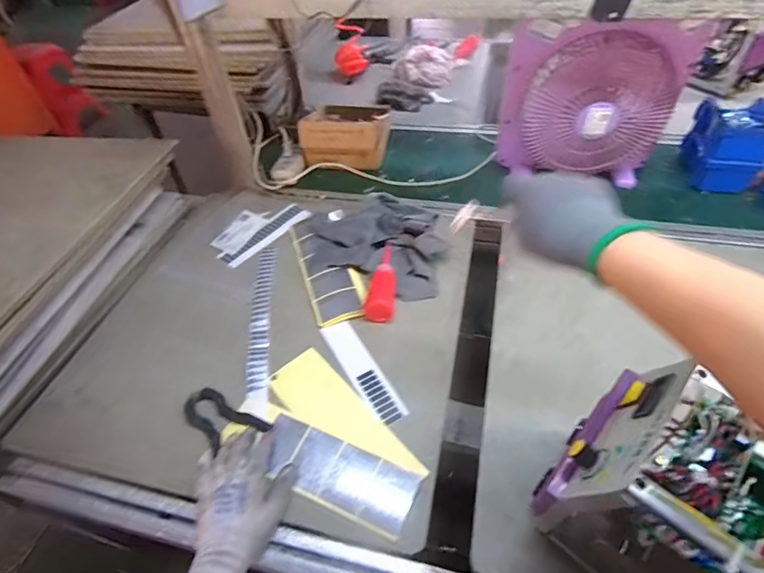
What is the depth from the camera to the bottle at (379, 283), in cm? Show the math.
Edge pixels: (386, 243), (379, 323)
Physical size parallel to the image plane ≈ 13.7 cm
Size in the image = √((386 - 379)² + (323 - 243)²) = 80 px
Focal length ≈ 430 px
Depth = focal length · physical size / size in the image = 430 · 13.7 / 80 = 73.6 cm
